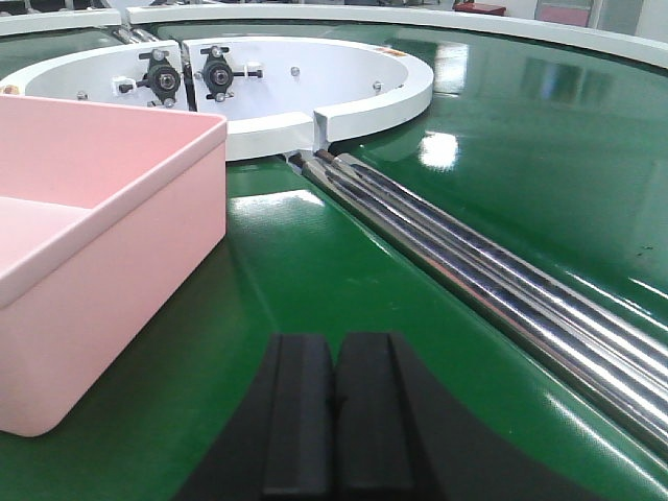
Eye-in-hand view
Query: From the camera, how far is pixel column 41, row 46?
Result: 115.3 cm
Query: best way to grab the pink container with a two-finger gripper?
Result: Pinch one wall at the rim.
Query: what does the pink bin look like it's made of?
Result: Probably plastic.
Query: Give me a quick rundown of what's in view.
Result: A glossy green surface fills most of the view, with a pink open container on the left and long shiny metal strips or rods running diagonally on the right. At the back there's a rounded white structure with two dark round fittings on it. Dark gripper fingers show at the bottom edge.
